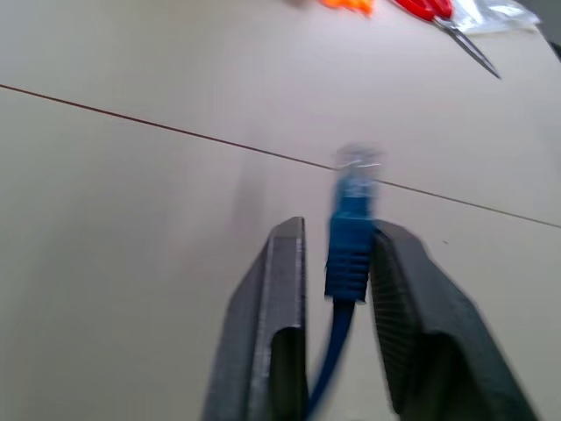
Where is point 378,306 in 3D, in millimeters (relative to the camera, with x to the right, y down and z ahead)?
(23, 22, 79)

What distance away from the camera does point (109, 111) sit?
0.18 m

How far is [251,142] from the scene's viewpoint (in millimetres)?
200

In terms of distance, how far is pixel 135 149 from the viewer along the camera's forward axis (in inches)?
6.87

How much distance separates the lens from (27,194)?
0.473 feet

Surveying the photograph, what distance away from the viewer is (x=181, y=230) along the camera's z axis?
0.516 feet

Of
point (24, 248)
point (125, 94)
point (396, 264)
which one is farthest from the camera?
point (125, 94)

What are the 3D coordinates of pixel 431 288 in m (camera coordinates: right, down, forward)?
(0.030, 0.015, 0.066)

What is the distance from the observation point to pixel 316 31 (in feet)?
1.00

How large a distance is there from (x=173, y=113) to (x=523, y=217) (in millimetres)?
269

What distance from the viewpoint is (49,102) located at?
0.17 meters

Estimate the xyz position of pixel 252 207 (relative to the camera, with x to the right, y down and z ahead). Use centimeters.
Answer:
(-1.2, -0.2, 17.8)

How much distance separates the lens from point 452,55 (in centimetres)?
39.0

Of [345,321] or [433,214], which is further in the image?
[433,214]

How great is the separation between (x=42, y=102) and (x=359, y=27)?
0.29 metres

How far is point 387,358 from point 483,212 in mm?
222

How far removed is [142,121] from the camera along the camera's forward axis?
18.4cm

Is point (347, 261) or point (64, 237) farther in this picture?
point (64, 237)

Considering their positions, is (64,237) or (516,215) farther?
(516,215)

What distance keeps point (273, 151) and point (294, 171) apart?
0.02 meters

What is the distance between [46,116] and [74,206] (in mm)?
54

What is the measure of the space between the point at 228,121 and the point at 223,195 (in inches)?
2.04

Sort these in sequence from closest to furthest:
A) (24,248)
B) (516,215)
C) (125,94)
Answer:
(24,248) → (125,94) → (516,215)
